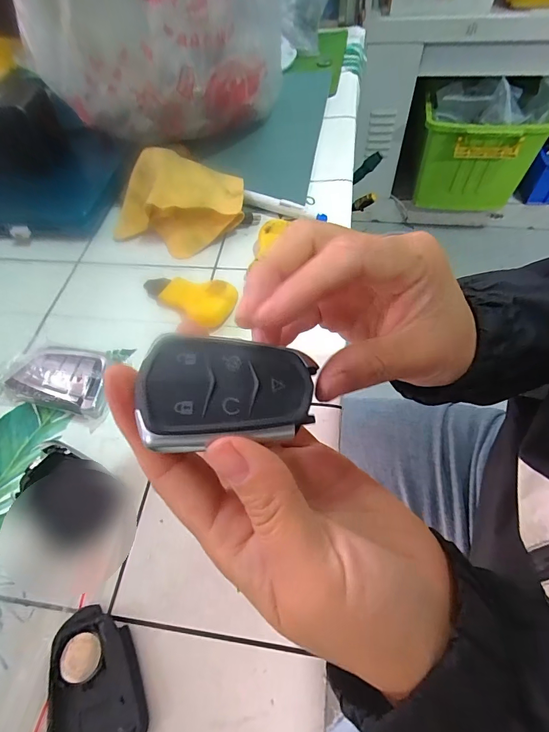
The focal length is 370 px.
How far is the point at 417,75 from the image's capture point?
1035mm

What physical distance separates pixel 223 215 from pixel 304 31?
435mm

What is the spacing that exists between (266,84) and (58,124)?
20.2 cm

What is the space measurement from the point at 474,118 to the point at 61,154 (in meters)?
1.209

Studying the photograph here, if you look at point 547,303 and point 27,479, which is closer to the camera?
point 547,303

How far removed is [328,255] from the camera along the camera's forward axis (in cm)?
13.0

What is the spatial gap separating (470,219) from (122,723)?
154.7 centimetres

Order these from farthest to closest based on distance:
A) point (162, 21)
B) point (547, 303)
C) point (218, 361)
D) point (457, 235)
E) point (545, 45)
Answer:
point (457, 235) > point (545, 45) > point (162, 21) > point (547, 303) > point (218, 361)

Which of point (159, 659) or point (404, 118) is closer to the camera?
point (159, 659)

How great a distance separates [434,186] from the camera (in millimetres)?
1184

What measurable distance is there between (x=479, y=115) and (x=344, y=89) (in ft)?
2.994

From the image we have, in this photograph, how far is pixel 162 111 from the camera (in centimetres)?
33.1

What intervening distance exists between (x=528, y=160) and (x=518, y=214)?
213 mm

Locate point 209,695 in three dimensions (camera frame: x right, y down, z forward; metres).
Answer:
(-0.028, 0.142, 0.158)

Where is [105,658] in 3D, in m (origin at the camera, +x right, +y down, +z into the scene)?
(-0.074, 0.128, 0.161)

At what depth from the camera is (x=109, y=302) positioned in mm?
286

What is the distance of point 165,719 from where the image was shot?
0.155m

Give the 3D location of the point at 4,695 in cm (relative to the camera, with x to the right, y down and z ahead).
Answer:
(-11.5, 14.0, 15.6)

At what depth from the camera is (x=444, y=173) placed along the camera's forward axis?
1147 mm

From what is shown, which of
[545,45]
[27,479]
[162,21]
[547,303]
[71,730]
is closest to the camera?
[71,730]

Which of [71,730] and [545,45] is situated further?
[545,45]

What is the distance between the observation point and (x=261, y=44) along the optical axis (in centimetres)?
40.0

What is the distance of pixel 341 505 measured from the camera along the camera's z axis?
0.483 ft
